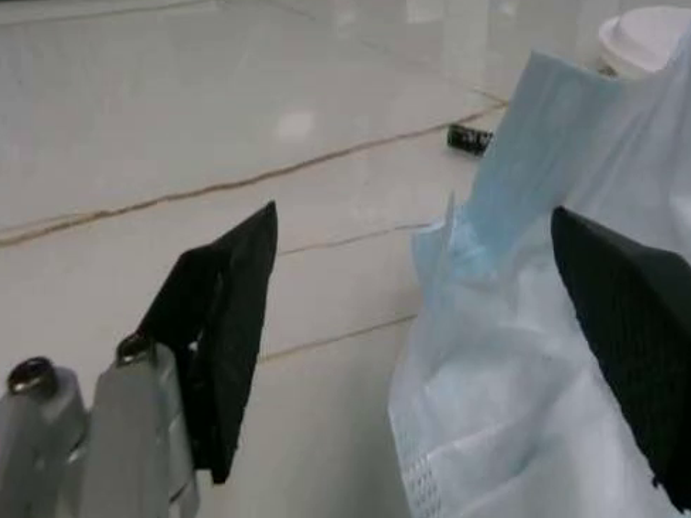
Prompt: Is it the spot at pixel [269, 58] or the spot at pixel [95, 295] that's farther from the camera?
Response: The spot at pixel [269, 58]

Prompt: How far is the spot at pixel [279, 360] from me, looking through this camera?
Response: ~0.164 metres

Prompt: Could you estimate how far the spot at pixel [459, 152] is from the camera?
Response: ~0.238 metres

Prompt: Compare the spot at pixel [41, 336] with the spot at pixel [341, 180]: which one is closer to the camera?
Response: The spot at pixel [41, 336]

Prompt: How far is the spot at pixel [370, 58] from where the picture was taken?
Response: ~0.325 metres

